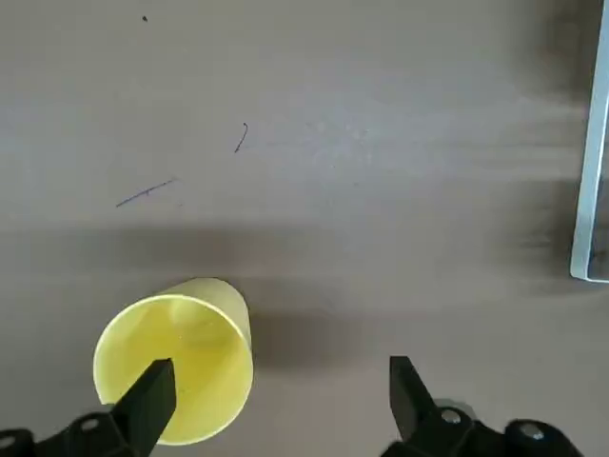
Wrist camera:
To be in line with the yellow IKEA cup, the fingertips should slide 6.9 centimetres left.
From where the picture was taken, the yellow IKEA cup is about 25.7 centimetres away.
